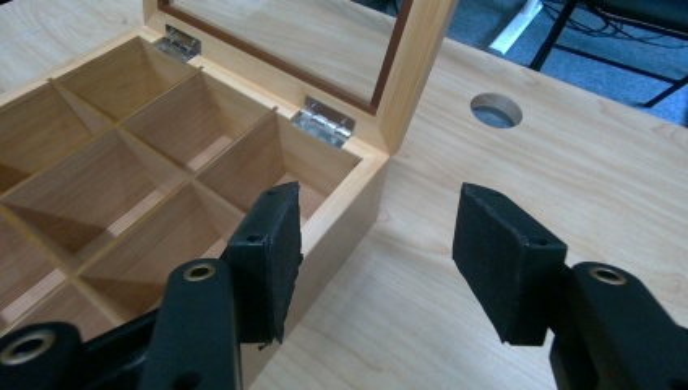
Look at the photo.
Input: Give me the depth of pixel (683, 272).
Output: 9.8 in
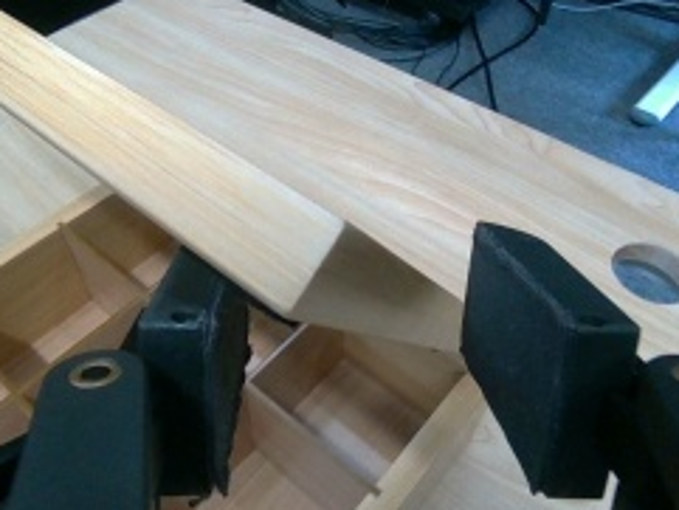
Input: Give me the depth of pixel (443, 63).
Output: 64.2 in
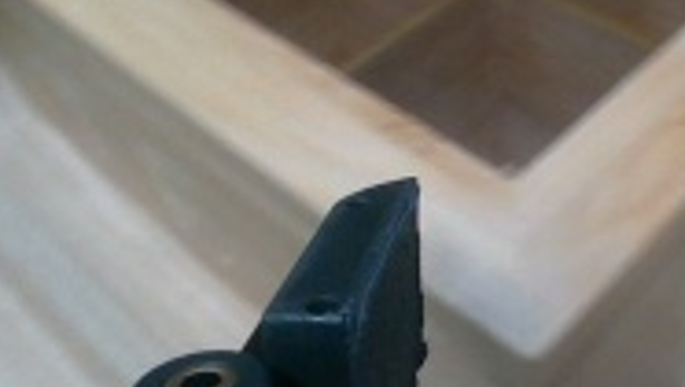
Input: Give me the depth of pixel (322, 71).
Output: 6.2 in
